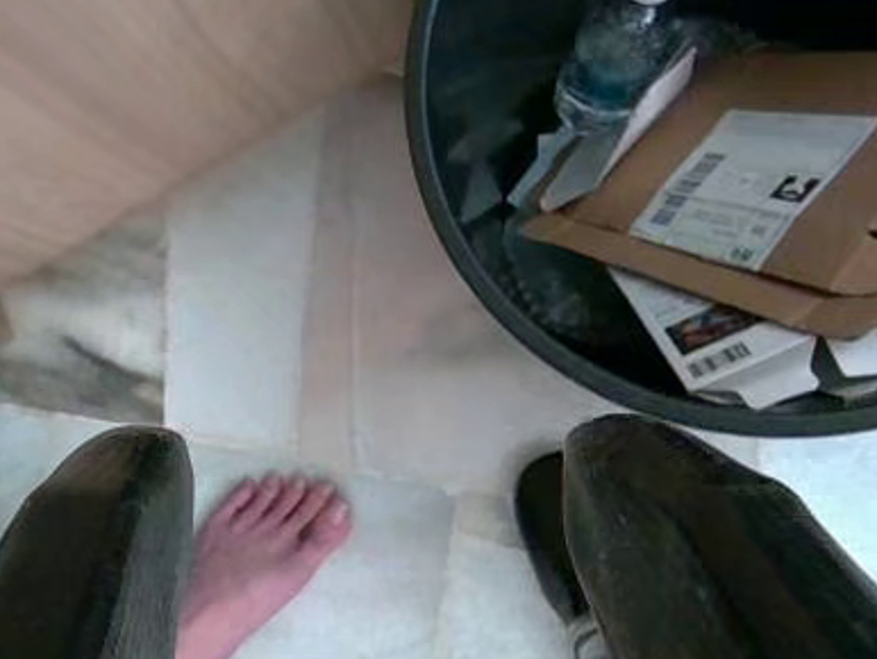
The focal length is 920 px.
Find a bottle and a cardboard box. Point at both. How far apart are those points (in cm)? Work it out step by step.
Bottle: pixel (628, 35), depth ≈ 48.1 cm
Cardboard box: pixel (850, 180), depth ≈ 39.5 cm
Difference across the image ≈ 11.7 cm
Depth difference = 48.1 − 39.5 = 8.6 cm
Total distance = √(difference across the image² + depth difference²) = √(11.7² + 8.6²) = 14.5 cm
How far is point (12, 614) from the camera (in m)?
0.064
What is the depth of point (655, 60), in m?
0.483
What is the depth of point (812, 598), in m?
0.063
